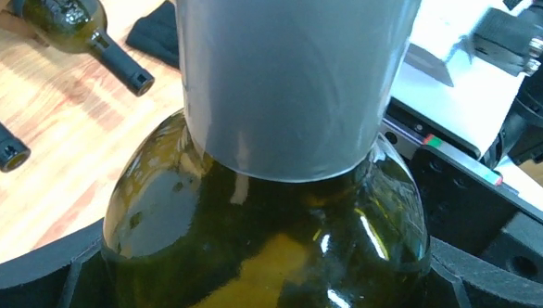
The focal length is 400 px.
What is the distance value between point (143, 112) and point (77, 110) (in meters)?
0.079

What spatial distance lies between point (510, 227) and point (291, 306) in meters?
0.104

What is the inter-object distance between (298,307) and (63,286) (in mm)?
45

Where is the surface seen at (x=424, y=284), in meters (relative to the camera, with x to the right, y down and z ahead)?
(0.034, 0.028, 0.088)

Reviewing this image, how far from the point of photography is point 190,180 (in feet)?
0.252

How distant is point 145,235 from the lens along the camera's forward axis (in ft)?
0.259

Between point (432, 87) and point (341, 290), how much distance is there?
119 millimetres

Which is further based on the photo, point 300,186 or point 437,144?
point 437,144

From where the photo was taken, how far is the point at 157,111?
0.531 metres

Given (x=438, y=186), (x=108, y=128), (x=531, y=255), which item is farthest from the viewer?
(x=108, y=128)

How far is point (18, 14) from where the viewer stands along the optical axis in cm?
41.9

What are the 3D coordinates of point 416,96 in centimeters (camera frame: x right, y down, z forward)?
(5.9, -2.3, 16.5)

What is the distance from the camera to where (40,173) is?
42.6 centimetres

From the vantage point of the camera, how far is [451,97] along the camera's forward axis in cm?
16.4

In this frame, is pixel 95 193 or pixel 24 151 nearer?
pixel 24 151

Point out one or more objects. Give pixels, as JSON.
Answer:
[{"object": "glass", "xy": [263, 274]}]

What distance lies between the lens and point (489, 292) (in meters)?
0.067

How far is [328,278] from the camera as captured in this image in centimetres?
7.2
